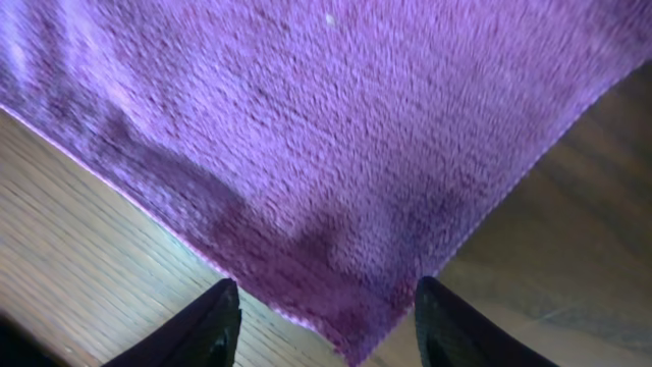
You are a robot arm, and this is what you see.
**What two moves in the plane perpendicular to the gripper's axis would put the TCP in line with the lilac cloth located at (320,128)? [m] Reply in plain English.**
To center the lilac cloth located at (320,128) on the tool axis, the gripper moves 0.001 meters to the left and 0.042 meters up.

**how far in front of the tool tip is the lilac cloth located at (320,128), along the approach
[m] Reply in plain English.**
Along the gripper's pointing direction, the lilac cloth located at (320,128) lies ahead of the fingertips by 0.033 meters.

